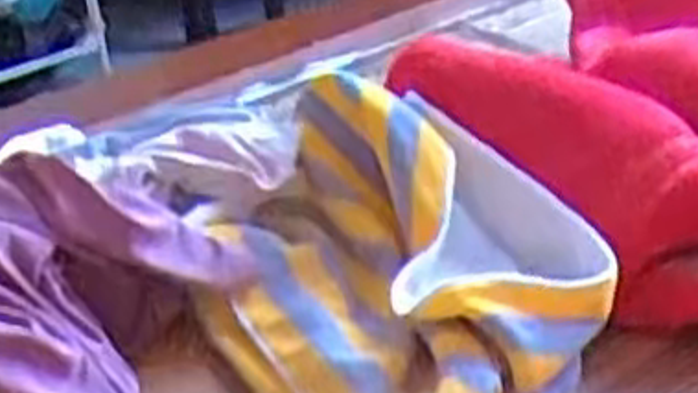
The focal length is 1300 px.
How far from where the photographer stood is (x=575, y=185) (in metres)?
0.821

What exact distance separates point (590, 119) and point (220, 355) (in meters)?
0.286

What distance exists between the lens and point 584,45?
1084mm

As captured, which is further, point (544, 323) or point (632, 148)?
point (632, 148)

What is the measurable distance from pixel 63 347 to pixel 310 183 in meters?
0.257

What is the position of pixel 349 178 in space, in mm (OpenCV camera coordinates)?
(0, -14, 972)

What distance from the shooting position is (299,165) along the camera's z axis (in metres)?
0.967

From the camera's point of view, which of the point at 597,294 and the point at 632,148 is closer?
the point at 597,294

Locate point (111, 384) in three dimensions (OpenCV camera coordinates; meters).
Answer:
(-0.143, 0.113, 0.783)

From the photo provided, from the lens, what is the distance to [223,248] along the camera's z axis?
2.890 feet

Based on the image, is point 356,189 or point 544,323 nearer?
point 544,323

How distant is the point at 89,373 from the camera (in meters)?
0.776

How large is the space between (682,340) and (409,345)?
17.2 cm

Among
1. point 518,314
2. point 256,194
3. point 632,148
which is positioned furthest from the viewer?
point 256,194

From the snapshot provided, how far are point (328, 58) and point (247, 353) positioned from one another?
21.36 inches

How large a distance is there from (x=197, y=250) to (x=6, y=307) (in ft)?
0.444

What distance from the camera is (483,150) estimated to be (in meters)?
0.899

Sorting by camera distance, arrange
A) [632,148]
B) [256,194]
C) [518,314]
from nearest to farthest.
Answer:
[518,314], [632,148], [256,194]

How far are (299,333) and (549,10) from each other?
26.42 inches

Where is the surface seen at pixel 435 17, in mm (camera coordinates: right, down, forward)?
(88, -181, 1321)

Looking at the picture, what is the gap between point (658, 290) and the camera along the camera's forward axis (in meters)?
0.817

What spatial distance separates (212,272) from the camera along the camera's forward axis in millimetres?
855

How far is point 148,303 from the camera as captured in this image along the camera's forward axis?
82.8 centimetres
